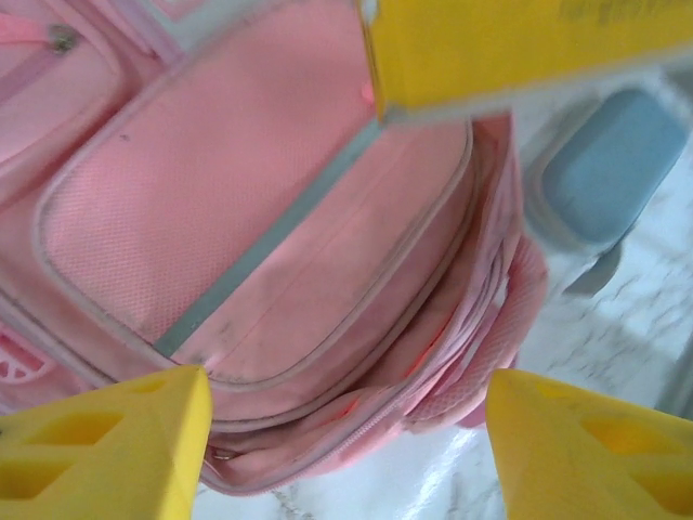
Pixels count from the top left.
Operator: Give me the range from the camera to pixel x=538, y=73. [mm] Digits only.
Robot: 119
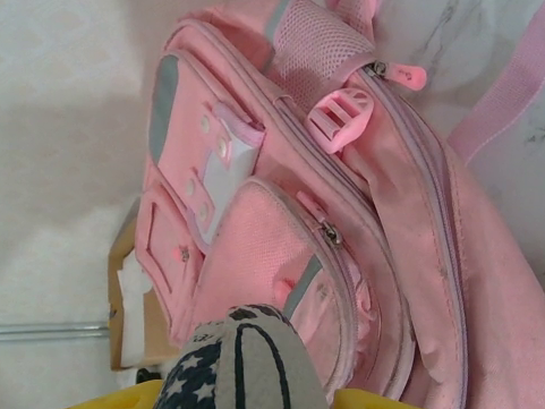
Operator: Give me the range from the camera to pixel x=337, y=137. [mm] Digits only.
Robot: 252
